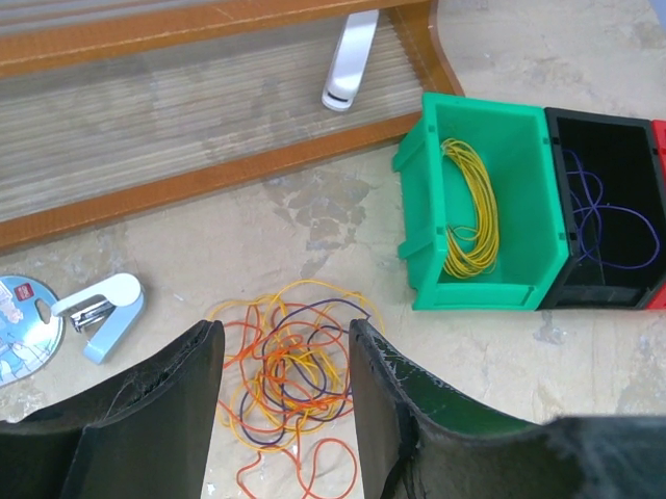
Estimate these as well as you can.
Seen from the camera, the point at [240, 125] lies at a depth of 0.421m.
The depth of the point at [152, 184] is 0.365m.
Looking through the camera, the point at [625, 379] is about 0.460m away.
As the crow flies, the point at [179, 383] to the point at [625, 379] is 0.502m.
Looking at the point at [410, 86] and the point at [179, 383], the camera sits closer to the point at [179, 383].
